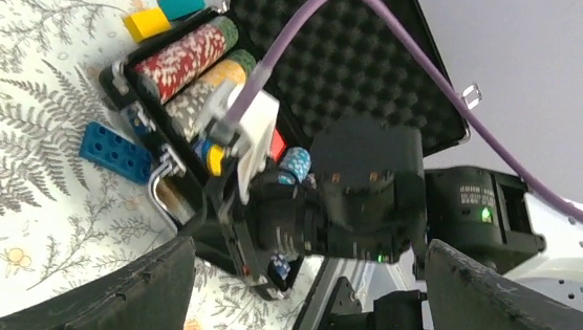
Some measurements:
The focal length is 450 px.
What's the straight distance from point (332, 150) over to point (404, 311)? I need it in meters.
Best guess: 0.338 meters.
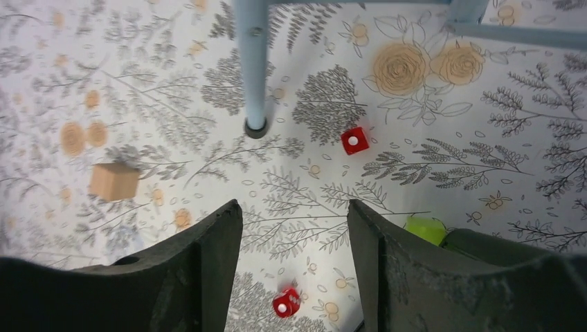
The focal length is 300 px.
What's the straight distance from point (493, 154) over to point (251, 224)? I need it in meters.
Best guess: 0.199 meters.
